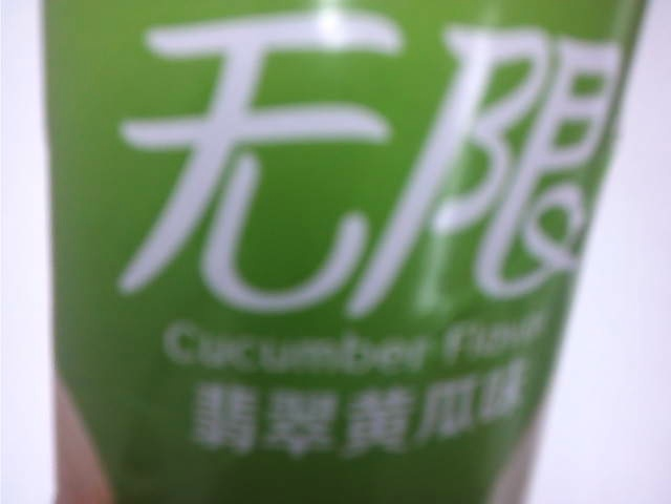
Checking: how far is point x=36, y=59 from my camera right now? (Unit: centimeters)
28.9 cm
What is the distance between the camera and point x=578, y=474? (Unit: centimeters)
23.4 cm
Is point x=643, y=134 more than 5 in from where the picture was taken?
Yes
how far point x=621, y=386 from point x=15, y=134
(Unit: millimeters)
364 mm
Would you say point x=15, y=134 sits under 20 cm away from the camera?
No
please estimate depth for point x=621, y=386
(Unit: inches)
9.2 in
